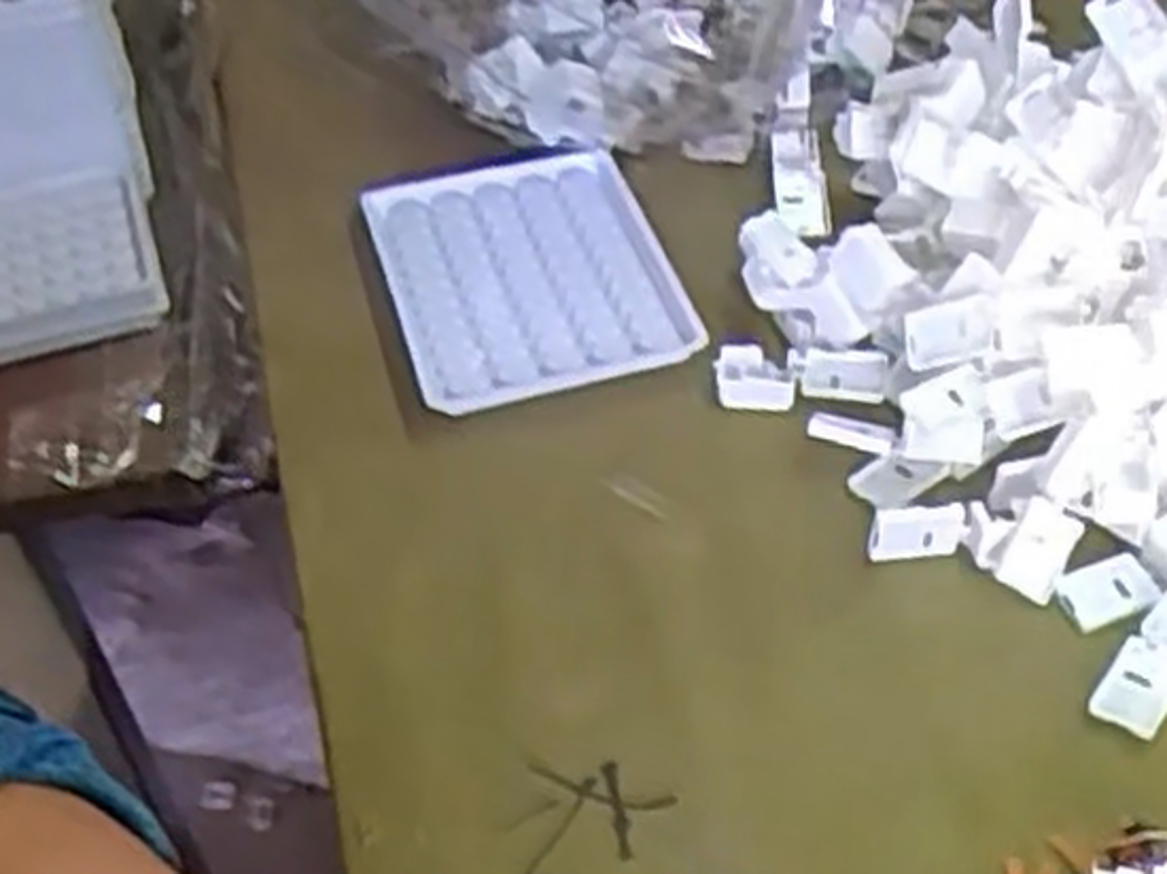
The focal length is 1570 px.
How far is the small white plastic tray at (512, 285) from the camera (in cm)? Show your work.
Opposite edges: (393, 315), (665, 251)
Physical size ≈ 9.8 cm
Size in the image = √((665 − 393)² + (315 − 251)²) = 279 px
Depth = focal length × physical size ÷ size in the image = 1570 × 9.8 ÷ 279 = 55.1 cm
